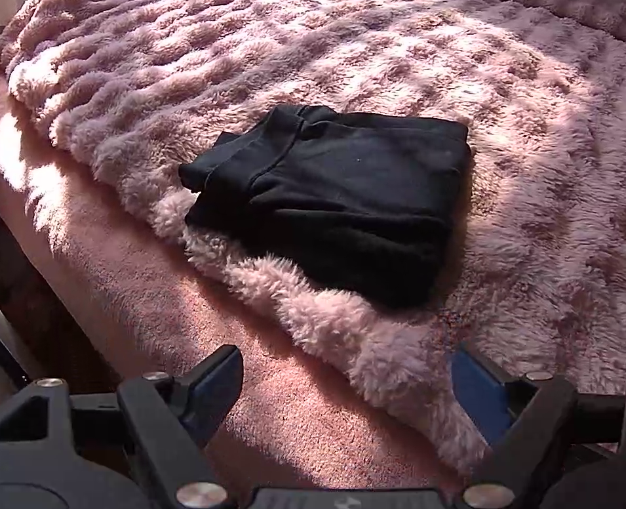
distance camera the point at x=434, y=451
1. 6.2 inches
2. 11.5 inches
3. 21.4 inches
2

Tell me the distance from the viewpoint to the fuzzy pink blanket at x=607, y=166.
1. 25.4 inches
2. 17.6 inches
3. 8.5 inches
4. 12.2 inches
2

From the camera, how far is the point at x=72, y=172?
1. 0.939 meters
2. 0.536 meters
2

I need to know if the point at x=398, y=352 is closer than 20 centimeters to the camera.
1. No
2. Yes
1

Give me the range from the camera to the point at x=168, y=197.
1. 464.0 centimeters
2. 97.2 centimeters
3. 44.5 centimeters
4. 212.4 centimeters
3

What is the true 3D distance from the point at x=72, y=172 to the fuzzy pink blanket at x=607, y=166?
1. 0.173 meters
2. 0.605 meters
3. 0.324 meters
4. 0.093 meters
2

